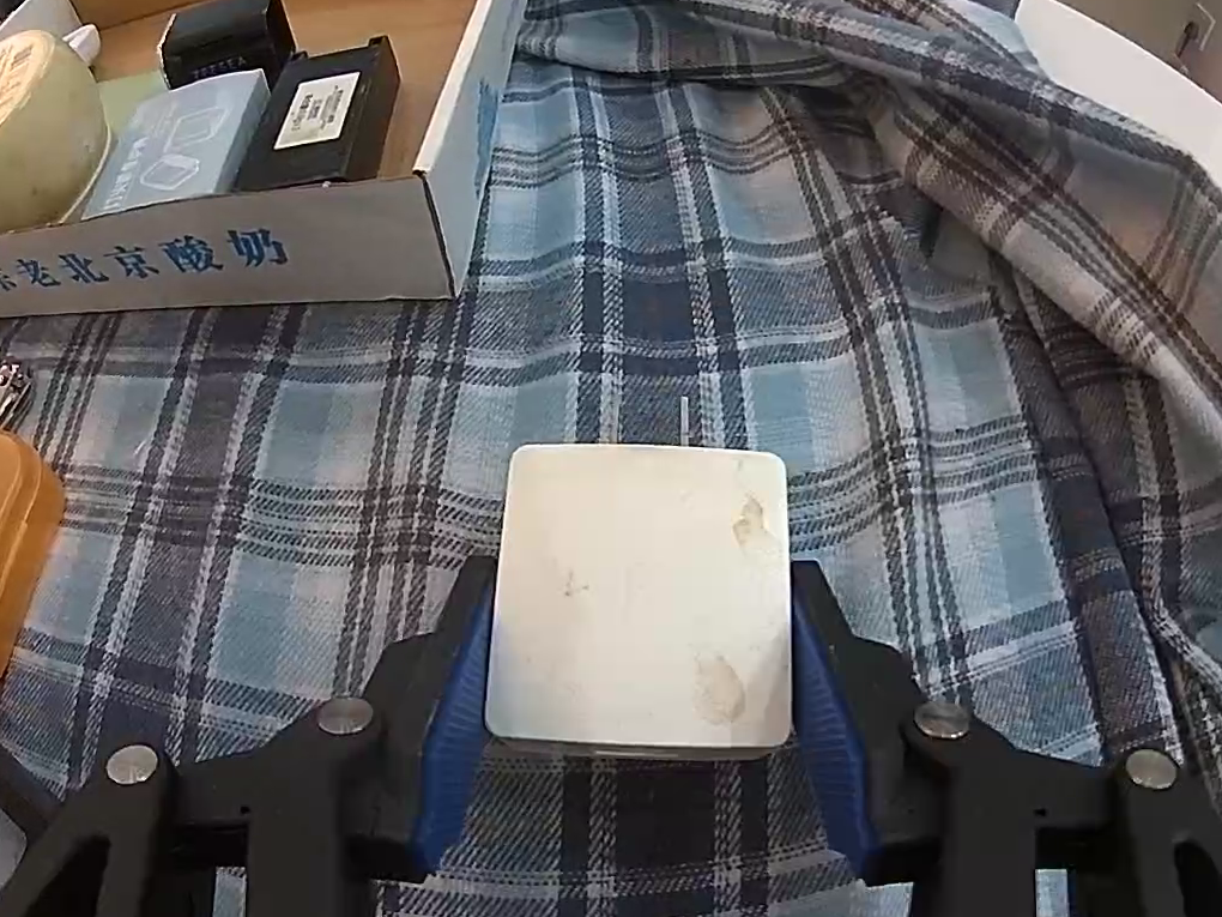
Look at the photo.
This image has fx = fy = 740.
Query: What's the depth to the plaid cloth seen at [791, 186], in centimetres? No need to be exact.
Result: 18 centimetres.
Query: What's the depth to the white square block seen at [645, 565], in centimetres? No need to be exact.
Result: 11 centimetres.
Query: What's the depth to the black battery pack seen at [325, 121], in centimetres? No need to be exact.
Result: 17 centimetres.
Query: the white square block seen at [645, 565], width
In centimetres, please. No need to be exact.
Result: 4 centimetres.
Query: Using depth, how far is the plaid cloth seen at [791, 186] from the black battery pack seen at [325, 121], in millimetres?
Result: 125 millimetres.
